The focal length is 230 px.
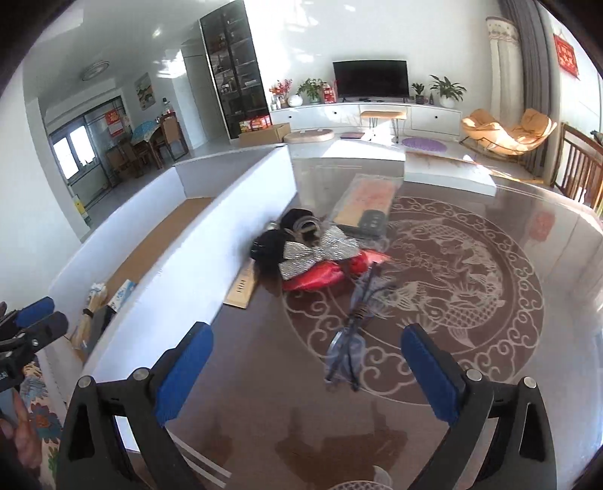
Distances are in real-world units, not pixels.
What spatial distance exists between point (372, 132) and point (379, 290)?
8.868 feet

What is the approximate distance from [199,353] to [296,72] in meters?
3.366

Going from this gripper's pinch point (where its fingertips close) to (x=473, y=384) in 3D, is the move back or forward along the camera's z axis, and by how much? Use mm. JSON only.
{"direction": "back", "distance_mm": 72}

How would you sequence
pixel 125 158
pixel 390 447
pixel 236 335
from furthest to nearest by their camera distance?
pixel 125 158 → pixel 236 335 → pixel 390 447

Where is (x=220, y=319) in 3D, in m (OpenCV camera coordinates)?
(-0.097, 0.070, 0.247)

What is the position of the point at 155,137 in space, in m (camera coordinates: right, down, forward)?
(-2.753, -2.229, 3.185)

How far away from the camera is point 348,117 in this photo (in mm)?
2403

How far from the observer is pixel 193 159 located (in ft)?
1.477

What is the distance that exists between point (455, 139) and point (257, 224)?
2858mm

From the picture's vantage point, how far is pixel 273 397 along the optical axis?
0.580 feet

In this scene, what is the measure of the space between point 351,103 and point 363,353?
2.882 metres

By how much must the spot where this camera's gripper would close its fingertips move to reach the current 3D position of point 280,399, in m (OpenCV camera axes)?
(-0.022, 0.085, 0.045)

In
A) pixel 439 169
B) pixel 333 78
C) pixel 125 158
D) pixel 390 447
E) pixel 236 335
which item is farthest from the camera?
pixel 125 158

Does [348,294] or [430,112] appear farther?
[430,112]

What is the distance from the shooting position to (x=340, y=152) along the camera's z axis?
207.8cm

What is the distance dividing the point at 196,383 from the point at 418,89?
310.6 cm

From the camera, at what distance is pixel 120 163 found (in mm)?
3440

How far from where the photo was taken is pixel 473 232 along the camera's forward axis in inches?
11.04

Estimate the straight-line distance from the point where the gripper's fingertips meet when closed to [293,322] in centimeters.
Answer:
10.8

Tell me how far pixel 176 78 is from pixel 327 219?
4.867 m

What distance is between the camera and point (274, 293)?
263 mm

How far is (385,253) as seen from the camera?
0.281m

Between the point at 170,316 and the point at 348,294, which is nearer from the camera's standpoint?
the point at 170,316

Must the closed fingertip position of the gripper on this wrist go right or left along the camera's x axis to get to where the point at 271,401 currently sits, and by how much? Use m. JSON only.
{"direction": "left", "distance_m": 0.030}

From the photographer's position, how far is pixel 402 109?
2.086 meters

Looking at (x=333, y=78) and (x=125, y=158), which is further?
(x=125, y=158)

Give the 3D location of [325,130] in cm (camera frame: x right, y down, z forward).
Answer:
(26.3, -160.0, 258.4)
